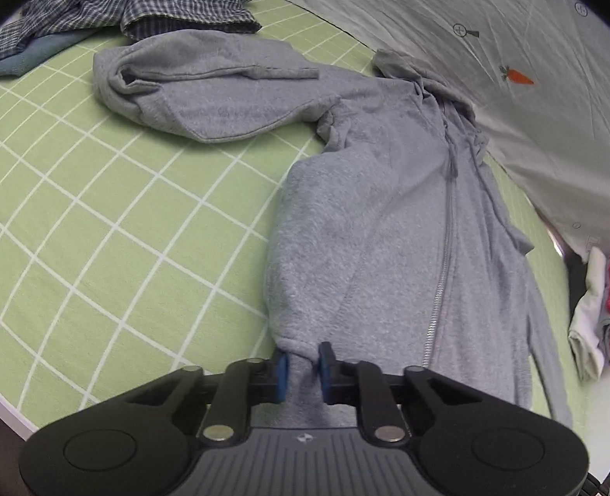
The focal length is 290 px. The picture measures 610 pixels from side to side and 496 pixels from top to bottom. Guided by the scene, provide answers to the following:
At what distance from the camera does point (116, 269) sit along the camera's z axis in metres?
0.14

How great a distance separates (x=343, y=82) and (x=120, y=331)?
0.33 meters

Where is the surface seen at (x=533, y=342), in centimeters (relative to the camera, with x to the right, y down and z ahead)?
(34.7, 13.0, 32.2)

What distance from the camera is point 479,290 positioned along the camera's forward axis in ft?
0.88

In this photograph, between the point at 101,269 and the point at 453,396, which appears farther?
the point at 101,269

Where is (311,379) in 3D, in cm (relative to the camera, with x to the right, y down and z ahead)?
(0.3, 6.5, 13.4)

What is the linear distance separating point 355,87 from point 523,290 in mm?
337

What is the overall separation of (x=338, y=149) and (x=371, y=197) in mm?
62

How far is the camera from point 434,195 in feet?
0.97

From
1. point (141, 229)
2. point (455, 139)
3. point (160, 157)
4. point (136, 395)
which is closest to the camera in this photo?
point (136, 395)

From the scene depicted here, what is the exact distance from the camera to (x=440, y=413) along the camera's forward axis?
0.06 meters

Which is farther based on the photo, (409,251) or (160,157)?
(409,251)

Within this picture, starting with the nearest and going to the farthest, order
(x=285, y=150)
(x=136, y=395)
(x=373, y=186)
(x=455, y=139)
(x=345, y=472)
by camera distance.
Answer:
(x=345, y=472), (x=136, y=395), (x=373, y=186), (x=285, y=150), (x=455, y=139)

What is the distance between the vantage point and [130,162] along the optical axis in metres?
0.17

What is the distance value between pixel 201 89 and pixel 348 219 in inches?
7.09

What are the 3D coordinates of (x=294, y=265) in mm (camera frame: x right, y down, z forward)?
(-5, 9, 154)

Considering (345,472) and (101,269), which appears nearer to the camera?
(345,472)

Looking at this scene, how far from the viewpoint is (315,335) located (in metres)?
0.14

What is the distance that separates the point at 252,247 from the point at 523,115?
62.0 centimetres

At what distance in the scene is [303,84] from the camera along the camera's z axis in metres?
0.28

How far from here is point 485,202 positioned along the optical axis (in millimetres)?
355

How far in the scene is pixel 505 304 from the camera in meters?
0.28

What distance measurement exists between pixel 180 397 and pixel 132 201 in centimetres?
13.9
